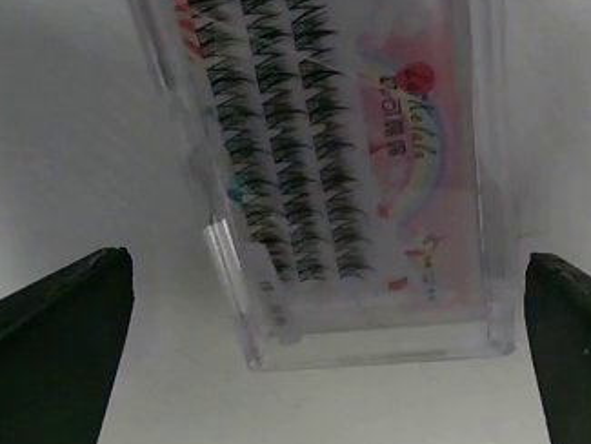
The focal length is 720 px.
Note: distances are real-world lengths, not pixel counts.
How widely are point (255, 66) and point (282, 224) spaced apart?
39 millimetres

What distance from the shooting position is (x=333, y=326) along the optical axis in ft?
0.590

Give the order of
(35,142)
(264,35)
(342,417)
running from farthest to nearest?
(342,417)
(35,142)
(264,35)

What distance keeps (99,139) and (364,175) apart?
0.057 metres

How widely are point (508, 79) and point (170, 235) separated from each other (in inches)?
3.28

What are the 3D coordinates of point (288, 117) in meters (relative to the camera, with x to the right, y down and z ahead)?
(-0.001, -0.021, 0.146)

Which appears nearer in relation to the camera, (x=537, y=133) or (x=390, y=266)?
(x=537, y=133)

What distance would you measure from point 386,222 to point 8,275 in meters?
0.094

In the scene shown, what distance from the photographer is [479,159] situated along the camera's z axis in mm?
147

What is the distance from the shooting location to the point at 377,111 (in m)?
0.143

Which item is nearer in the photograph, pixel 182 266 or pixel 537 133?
pixel 537 133

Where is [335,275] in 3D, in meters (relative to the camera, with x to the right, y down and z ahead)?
(0.010, 0.013, 0.170)

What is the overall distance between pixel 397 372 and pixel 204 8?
10.5cm

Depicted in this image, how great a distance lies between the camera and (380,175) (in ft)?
0.497

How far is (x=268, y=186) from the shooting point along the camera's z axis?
0.513 feet

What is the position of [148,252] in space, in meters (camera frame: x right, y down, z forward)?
(-0.034, 0.007, 0.172)

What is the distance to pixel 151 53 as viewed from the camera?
14.1 cm

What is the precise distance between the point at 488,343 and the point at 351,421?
0.154 feet

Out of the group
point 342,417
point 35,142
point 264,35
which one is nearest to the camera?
point 264,35

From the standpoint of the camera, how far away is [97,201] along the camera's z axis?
16.4 cm

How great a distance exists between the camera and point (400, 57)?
13.5 centimetres

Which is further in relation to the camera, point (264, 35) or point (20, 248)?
point (20, 248)

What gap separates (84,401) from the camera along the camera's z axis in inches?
5.10
